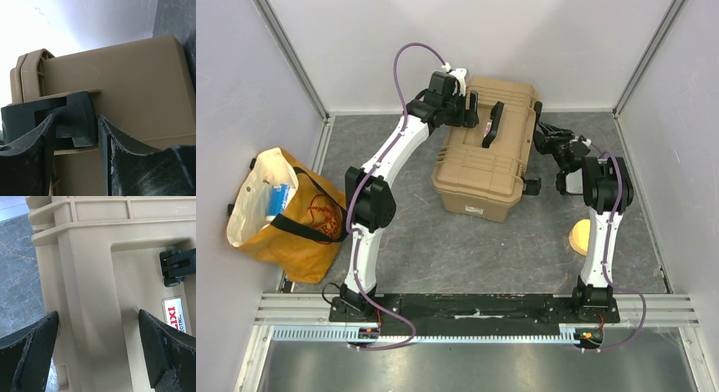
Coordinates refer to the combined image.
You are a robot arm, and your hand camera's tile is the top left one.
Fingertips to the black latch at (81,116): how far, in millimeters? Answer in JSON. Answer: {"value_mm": 11}
